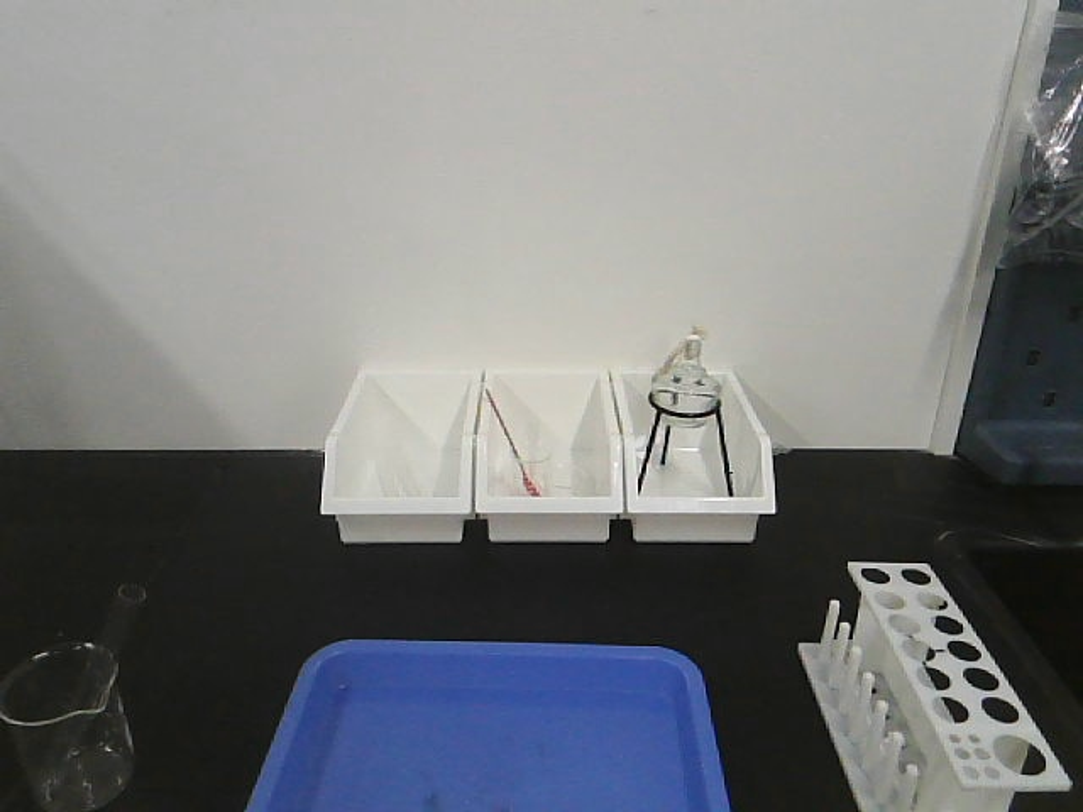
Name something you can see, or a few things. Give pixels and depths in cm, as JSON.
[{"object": "plastic bag of pegs", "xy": [1046, 188], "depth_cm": 86.7}, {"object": "small glass beaker in bin", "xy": [532, 476], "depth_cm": 99.2}, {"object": "black wire tripod stand", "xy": [659, 413], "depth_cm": 104.1}, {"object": "grey pegboard drying rack", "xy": [1034, 308], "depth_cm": 98.2}, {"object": "glass alcohol lamp", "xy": [686, 405], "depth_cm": 94.8}]
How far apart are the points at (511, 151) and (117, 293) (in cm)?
50.6
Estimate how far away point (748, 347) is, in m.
1.027
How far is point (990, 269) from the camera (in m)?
0.972
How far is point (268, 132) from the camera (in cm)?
93.6
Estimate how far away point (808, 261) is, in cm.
99.1
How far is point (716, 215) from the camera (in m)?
0.967
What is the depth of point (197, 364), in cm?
104.9
